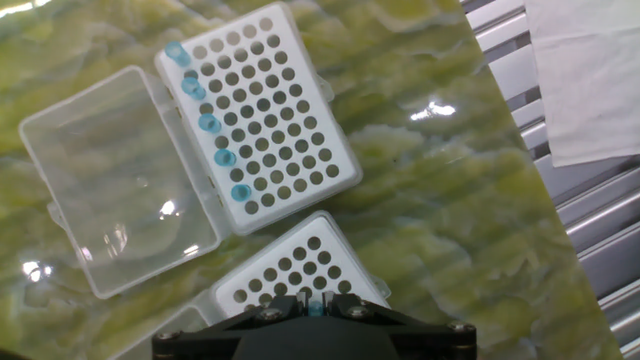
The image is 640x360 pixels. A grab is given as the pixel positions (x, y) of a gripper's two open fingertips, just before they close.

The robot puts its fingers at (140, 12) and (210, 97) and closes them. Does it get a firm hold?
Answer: No

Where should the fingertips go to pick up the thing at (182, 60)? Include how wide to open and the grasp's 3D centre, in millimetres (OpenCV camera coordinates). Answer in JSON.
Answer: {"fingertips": [[157, 71], [198, 34]], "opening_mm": 32, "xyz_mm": [-83, -70, 259]}

